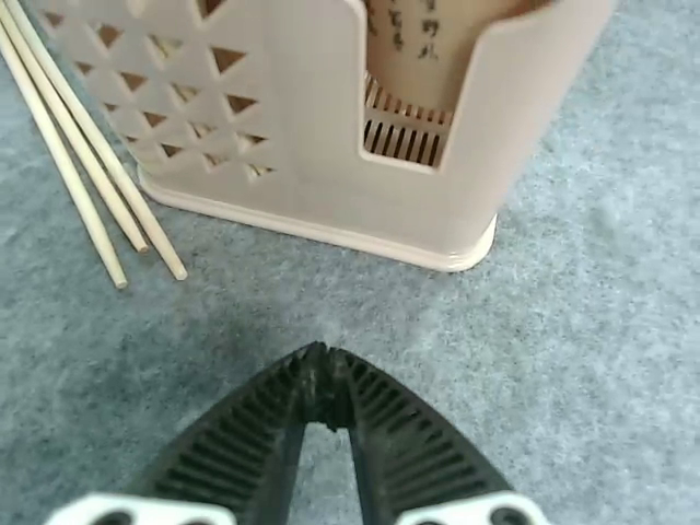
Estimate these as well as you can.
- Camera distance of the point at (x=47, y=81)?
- Roughly 21.6cm.
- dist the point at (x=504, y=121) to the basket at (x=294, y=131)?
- Roughly 5.7cm.
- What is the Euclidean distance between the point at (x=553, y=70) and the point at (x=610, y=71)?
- Roughly 16.4cm.
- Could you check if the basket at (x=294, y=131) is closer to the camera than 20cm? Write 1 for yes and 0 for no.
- 1
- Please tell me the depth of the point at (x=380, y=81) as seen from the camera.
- Roughly 12.7cm.
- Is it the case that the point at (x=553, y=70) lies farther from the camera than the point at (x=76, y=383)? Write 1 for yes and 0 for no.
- 0
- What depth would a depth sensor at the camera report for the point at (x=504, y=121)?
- Roughly 11.6cm.
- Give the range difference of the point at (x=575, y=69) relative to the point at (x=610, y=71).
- Roughly -13.0cm.
